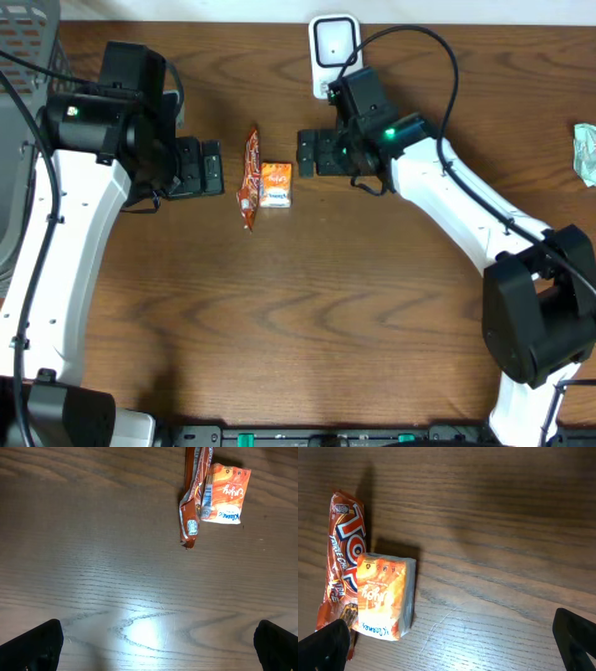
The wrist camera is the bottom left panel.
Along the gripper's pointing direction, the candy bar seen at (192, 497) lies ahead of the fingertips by 0.192m.
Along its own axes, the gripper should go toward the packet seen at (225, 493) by 0.087m right and 0.034m up.
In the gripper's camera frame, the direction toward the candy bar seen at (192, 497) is up.
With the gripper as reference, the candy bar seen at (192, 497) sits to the right.
